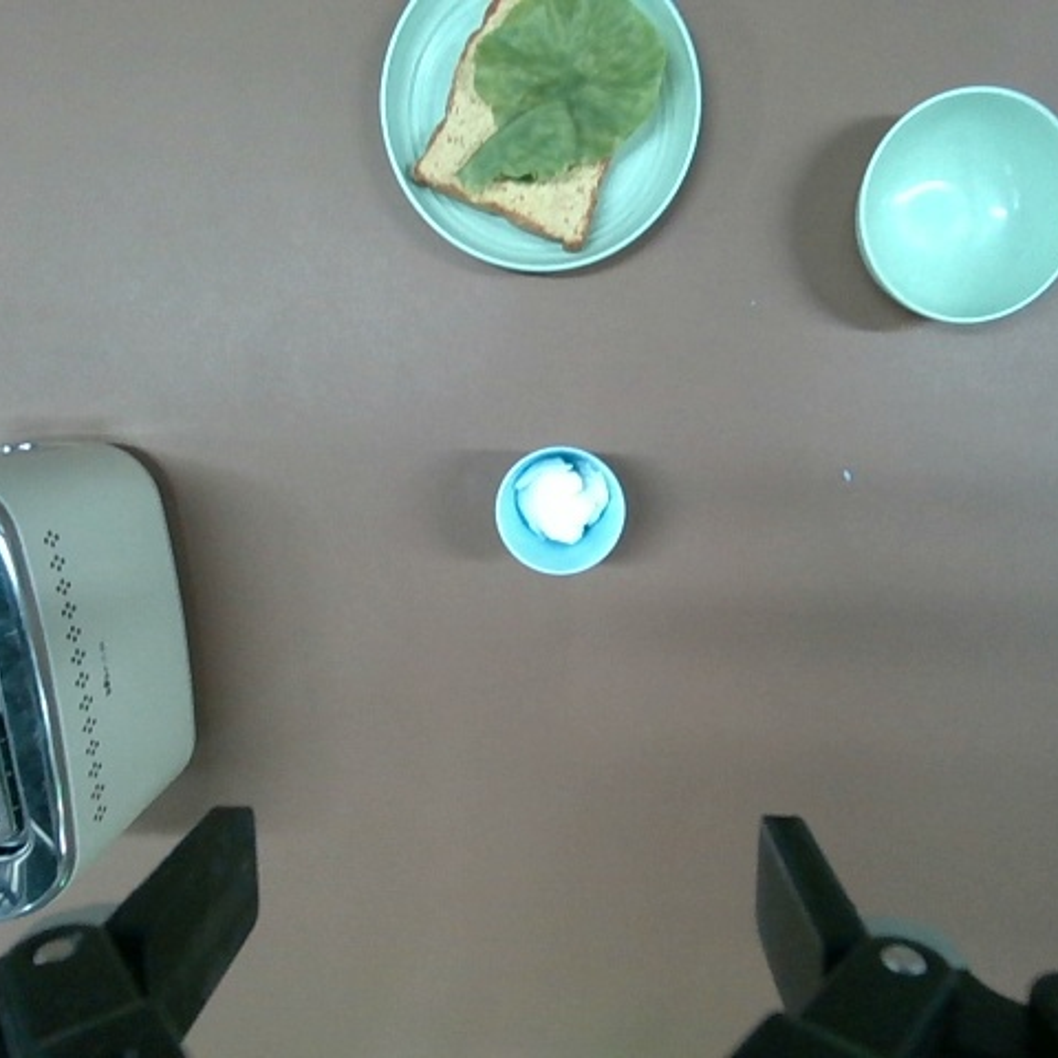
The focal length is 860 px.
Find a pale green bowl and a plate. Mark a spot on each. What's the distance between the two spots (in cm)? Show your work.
Pale green bowl: pixel (970, 203), depth ≈ 54.4 cm
Plate: pixel (424, 67), depth ≈ 53.5 cm
Offset across the image ≈ 35.9 cm
Depth offset = 54.4 - 53.5 = 0.9 cm
Distance = sqrt(offset across the image^2 + depth offset^2) = sqrt(35.9^2 + 0.9^2) = 35.9 cm
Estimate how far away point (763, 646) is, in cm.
61.1
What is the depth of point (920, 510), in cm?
59.2
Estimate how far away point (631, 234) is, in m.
0.54
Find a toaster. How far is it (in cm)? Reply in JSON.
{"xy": [115, 640], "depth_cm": 50.3}
